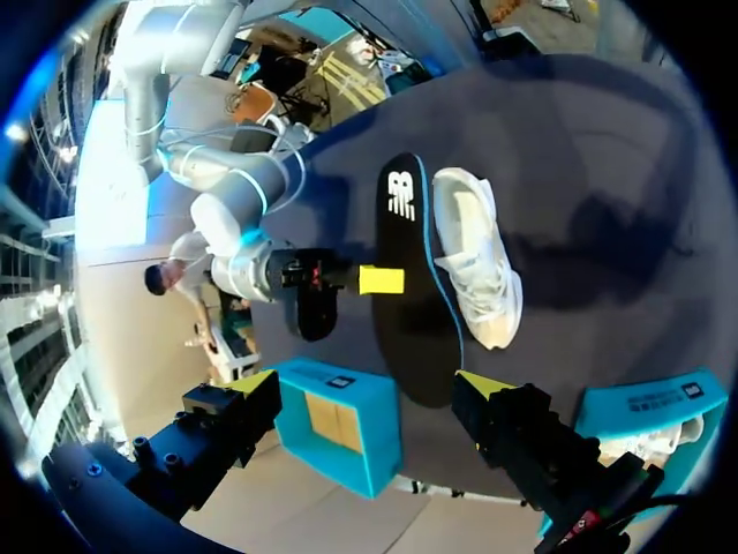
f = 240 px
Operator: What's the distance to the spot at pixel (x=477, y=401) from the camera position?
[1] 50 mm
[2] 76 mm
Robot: 2
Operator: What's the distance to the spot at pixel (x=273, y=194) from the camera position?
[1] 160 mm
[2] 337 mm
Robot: 2
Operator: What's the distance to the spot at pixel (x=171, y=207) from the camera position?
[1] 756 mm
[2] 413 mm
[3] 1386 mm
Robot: 3
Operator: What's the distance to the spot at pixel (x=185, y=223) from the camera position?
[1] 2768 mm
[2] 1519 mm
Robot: 2
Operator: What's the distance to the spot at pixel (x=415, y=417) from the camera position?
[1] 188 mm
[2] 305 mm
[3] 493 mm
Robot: 3
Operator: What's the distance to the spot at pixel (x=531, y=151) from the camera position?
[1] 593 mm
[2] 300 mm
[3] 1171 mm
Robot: 2
